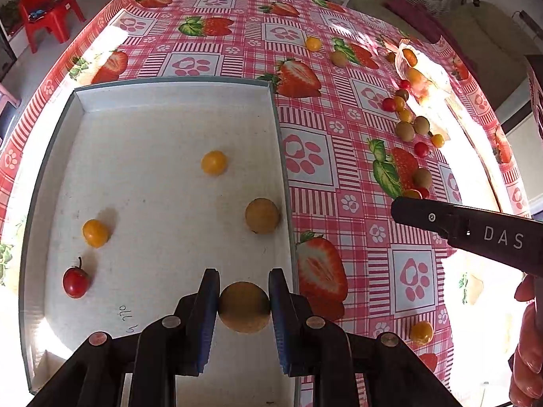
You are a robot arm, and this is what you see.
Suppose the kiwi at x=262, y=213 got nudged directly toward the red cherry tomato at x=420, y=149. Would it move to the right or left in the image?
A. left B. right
B. right
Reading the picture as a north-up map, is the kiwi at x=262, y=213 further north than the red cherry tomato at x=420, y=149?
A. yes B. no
B. no
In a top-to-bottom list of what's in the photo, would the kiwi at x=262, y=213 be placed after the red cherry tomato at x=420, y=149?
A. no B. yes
B. yes
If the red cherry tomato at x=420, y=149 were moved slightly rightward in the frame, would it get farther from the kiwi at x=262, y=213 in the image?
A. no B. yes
B. yes
